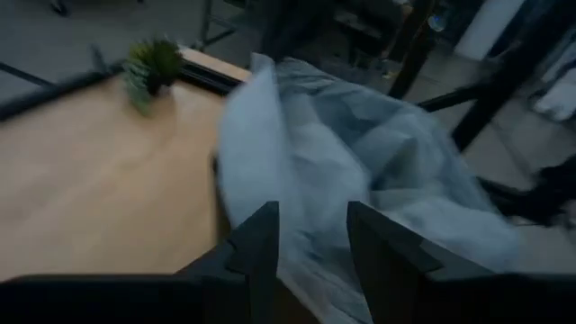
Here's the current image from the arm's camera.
Prompt: Which has more distance from the camera: the spot at pixel (171, 228) or the spot at pixel (18, 123)?
Response: The spot at pixel (18, 123)

Prompt: Which has more distance from the camera: the spot at pixel (22, 44) or the spot at pixel (464, 20)?
Response: The spot at pixel (464, 20)

Prompt: Which has more distance from the camera: the spot at pixel (161, 260) or the spot at pixel (87, 120)?
Response: The spot at pixel (87, 120)

Prompt: distance camera the spot at pixel (57, 77)
Roughly is fine.
Response: About 201 centimeters

Prompt: The spot at pixel (464, 20) from the spot at pixel (87, 120), distance? Roughly is fine.
Response: About 518 centimeters

Prompt: Find the distance between the spot at pixel (161, 260) and the spot at pixel (57, 77). Roughly is fine.
Response: About 233 centimeters

Prompt: Any idea how far the spot at pixel (22, 44) is from the spot at pixel (171, 228)? Roughly is fine.
Response: About 278 centimeters

